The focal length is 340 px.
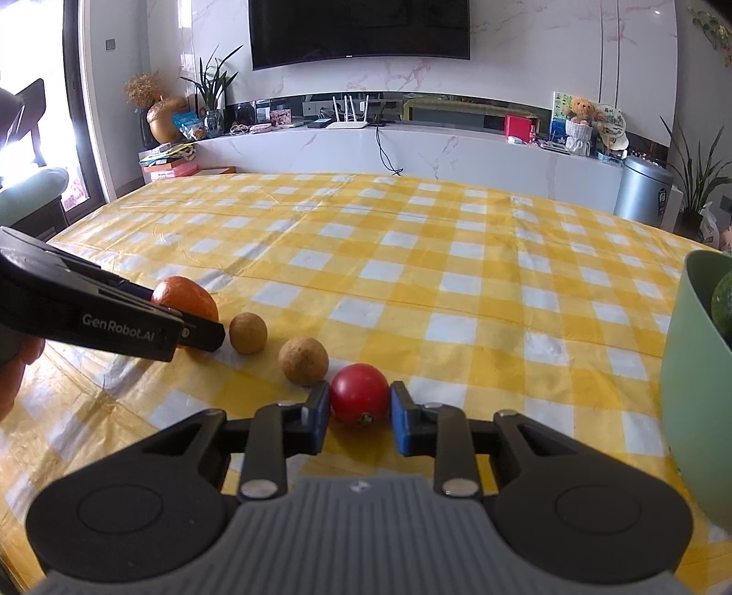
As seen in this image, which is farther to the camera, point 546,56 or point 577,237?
point 546,56

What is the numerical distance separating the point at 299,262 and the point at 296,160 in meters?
1.650

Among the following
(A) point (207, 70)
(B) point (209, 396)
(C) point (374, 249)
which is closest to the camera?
(B) point (209, 396)

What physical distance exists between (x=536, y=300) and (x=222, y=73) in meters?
2.351

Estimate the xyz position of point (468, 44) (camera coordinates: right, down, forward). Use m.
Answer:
(0.515, -1.257, 1.221)

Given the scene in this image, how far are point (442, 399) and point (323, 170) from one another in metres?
1.734

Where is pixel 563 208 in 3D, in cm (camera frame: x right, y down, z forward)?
(27.3, -13.5, 39.1)

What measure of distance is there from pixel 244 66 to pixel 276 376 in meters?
2.253

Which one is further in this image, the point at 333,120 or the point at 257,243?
the point at 333,120

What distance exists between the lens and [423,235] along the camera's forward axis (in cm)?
31.8

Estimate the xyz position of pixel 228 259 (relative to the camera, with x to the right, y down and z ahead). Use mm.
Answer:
(-120, -44, 295)

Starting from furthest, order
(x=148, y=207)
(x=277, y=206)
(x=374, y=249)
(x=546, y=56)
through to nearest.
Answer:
(x=546, y=56) > (x=148, y=207) > (x=277, y=206) > (x=374, y=249)

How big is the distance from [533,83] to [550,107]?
15.1cm

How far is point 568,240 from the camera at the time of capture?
314 mm

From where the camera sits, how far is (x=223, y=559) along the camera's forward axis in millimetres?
36

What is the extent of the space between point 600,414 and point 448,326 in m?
0.111

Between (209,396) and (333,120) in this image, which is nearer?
(209,396)

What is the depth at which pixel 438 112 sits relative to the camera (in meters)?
1.593

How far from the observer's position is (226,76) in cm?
172.5

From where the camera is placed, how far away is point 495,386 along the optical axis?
173mm

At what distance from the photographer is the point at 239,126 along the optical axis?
6.070ft

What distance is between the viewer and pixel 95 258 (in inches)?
12.89

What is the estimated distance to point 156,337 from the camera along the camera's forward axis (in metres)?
0.122
